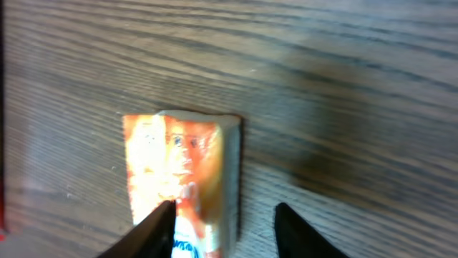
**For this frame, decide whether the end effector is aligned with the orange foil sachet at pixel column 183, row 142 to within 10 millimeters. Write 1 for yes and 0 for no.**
0

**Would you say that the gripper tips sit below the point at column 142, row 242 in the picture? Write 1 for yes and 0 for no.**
0.

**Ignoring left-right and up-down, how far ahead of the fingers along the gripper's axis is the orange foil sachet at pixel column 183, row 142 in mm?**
16 millimeters.

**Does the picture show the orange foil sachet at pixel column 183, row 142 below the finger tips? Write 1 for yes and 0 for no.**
0.

